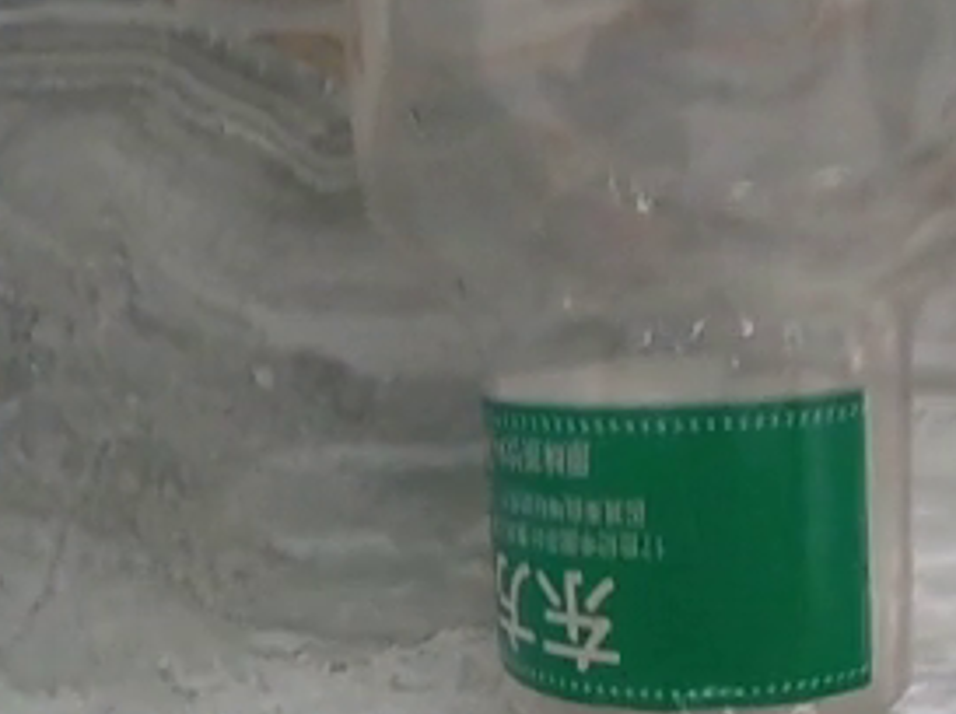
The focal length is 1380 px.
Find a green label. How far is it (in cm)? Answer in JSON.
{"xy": [684, 551], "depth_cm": 11.8}
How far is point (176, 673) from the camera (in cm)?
15.6
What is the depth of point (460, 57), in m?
0.105
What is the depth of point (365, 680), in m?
0.159
